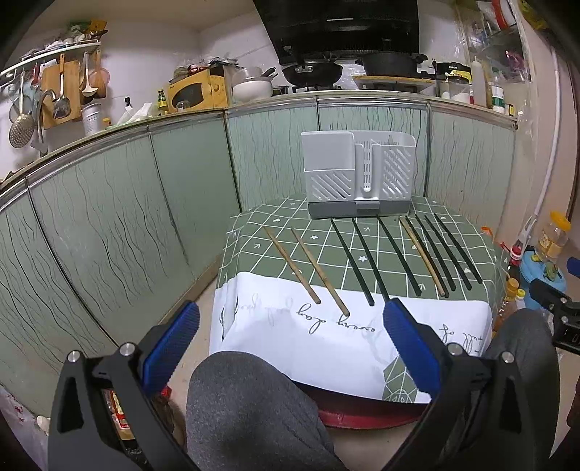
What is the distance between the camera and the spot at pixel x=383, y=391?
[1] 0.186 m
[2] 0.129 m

1

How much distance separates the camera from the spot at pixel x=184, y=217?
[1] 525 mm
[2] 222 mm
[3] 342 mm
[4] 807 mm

4

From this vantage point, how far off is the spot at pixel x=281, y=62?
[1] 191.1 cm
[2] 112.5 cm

2

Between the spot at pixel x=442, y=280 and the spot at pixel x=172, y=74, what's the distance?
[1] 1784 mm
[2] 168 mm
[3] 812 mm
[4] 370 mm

1

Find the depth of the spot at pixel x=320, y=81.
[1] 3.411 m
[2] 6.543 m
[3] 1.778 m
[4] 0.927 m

4

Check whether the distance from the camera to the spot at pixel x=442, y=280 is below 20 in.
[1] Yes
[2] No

1

